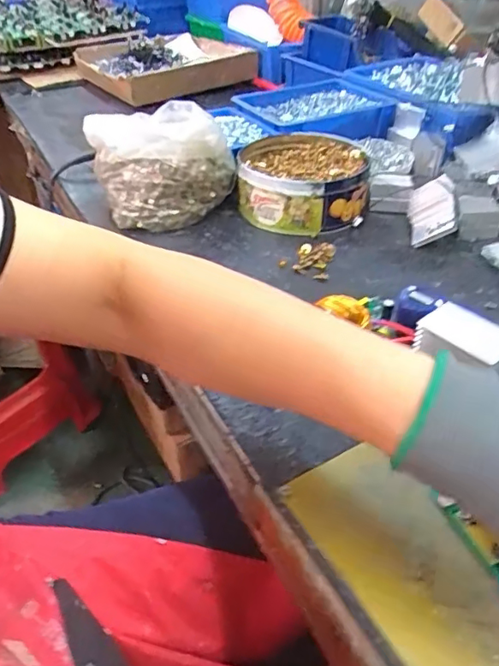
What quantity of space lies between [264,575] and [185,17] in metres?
1.305

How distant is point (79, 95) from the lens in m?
1.019

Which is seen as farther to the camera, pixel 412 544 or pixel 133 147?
pixel 133 147

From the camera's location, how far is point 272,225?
0.591 m

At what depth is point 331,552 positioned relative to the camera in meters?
0.301

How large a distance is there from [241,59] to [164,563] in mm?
917

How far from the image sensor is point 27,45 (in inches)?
43.47

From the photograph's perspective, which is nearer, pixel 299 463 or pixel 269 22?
pixel 299 463

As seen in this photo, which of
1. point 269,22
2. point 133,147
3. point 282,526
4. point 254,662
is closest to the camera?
point 282,526

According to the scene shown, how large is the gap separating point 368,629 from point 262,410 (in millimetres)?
157

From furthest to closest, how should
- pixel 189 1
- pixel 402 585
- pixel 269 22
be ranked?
pixel 189 1, pixel 269 22, pixel 402 585

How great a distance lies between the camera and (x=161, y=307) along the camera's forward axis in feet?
1.009

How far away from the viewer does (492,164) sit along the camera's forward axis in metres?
0.573

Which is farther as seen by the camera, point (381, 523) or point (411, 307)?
point (411, 307)

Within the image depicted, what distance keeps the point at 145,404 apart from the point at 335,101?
2.361ft

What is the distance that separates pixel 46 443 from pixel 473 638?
127.4cm

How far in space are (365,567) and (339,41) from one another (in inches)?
33.56

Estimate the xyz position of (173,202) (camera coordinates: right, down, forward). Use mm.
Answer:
(-84, -144, 592)

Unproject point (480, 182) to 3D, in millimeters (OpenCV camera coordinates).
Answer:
(246, -160, 571)

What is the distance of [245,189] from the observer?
0.593 m

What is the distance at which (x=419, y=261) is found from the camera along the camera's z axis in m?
0.536

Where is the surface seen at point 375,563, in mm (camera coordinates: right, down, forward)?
(69, 126, 295)

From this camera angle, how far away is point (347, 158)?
611 millimetres
